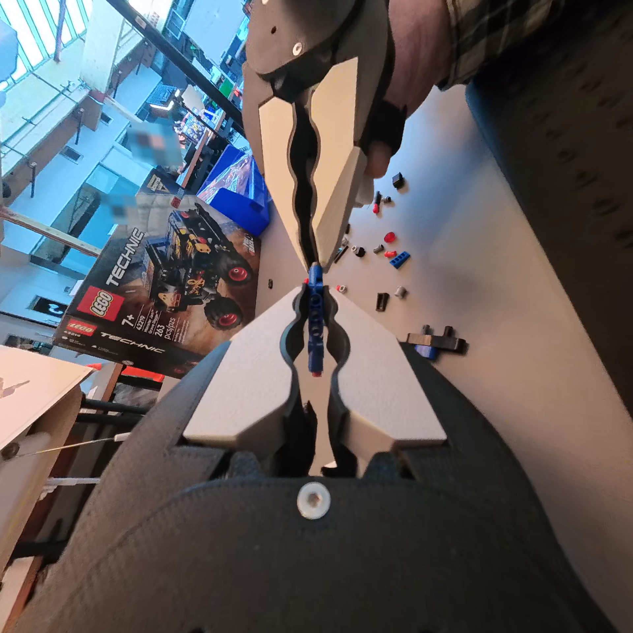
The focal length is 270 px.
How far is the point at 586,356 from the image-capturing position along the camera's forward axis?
12.7 cm

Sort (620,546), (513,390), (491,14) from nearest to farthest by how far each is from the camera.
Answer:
(620,546) < (513,390) < (491,14)

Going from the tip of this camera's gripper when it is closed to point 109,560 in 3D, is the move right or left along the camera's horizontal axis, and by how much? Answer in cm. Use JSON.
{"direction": "left", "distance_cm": 3.3}

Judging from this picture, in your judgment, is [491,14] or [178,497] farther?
[491,14]

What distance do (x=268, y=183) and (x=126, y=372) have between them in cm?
315.5

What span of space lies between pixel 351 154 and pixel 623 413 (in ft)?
0.547

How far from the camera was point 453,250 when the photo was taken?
0.200 metres

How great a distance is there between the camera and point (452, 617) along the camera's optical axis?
37mm

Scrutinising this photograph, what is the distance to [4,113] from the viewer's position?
4422 millimetres

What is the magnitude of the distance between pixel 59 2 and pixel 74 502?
24.379 feet

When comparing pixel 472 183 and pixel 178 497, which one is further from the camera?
pixel 472 183

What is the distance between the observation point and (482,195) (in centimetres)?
20.1

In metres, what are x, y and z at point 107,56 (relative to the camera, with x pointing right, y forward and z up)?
(-3.772, 4.804, 4.708)

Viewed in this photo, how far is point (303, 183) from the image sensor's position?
0.153 metres

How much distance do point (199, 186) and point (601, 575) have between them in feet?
9.104

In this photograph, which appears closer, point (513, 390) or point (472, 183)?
point (513, 390)

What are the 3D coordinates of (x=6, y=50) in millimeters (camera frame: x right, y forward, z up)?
(-3312, 2840, 2847)

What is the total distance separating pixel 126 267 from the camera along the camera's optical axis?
11.30 inches

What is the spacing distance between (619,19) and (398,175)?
15.2 cm

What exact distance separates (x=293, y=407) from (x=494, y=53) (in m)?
0.287

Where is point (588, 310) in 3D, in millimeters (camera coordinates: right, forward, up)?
(129, 126, 3)

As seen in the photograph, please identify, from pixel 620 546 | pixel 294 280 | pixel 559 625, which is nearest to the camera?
pixel 559 625

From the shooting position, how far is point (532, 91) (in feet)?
0.598

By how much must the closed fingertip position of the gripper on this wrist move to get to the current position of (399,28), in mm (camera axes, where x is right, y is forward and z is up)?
(48, 1, 151)

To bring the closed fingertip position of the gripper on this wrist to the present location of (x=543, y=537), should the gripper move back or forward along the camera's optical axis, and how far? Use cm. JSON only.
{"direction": "back", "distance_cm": 10.4}

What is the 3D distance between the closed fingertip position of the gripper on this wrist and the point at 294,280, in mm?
206

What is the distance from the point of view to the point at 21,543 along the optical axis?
2.975ft
